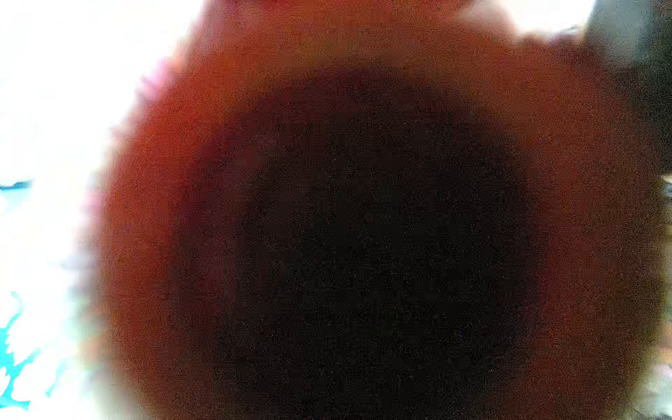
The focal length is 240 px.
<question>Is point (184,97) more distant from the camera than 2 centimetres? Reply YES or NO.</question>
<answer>YES</answer>
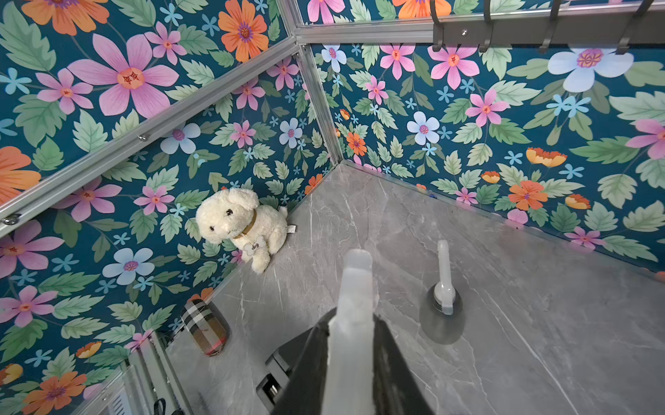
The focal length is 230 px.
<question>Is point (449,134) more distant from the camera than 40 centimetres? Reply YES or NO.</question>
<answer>YES</answer>
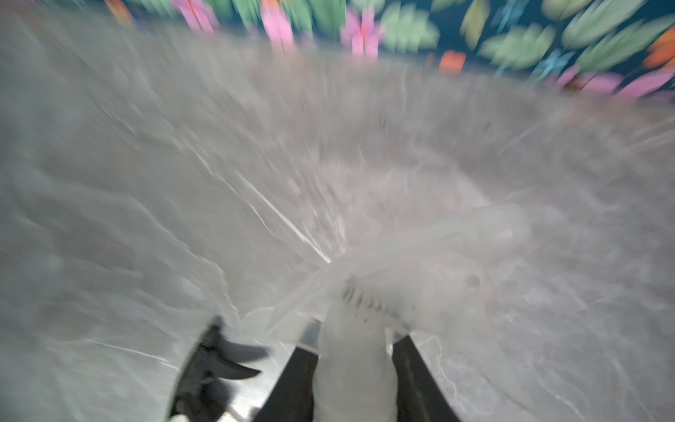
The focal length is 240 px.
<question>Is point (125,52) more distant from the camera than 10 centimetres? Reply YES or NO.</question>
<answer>YES</answer>
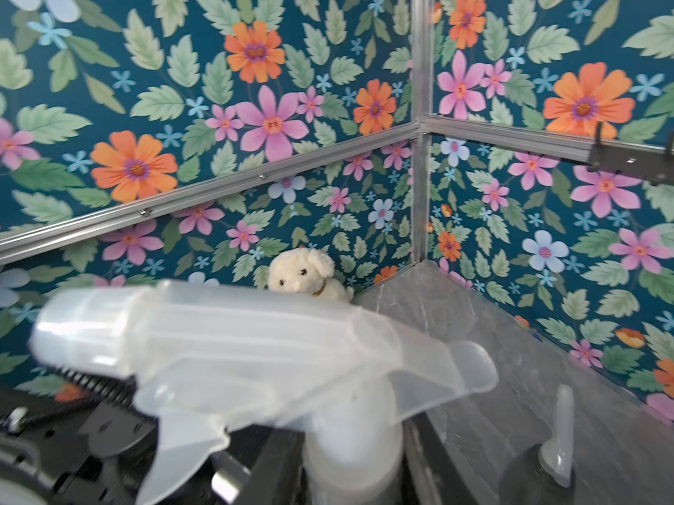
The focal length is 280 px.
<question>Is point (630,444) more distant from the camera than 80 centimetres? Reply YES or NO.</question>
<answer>NO</answer>
